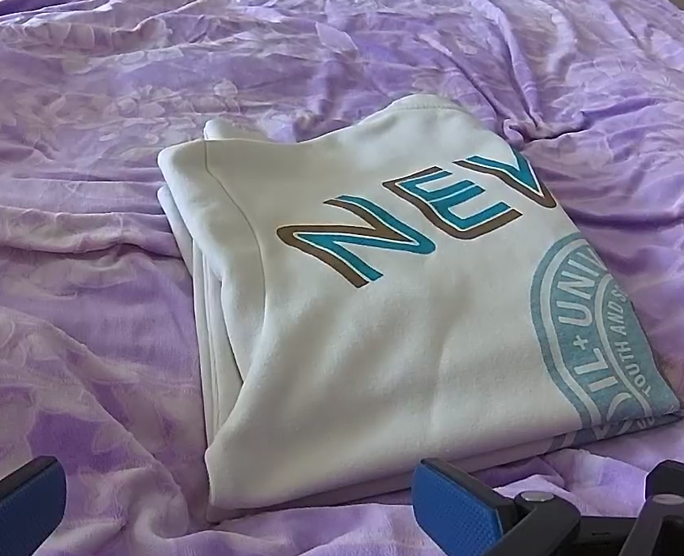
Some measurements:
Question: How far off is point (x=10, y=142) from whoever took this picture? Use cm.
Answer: roughly 44.5cm

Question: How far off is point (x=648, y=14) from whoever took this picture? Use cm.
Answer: roughly 90.3cm

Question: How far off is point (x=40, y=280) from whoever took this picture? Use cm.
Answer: roughly 31.3cm

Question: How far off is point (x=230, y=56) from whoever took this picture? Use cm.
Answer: roughly 59.2cm

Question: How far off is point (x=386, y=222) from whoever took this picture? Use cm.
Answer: roughly 36.1cm

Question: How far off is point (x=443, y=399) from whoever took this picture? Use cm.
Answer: roughly 26.5cm

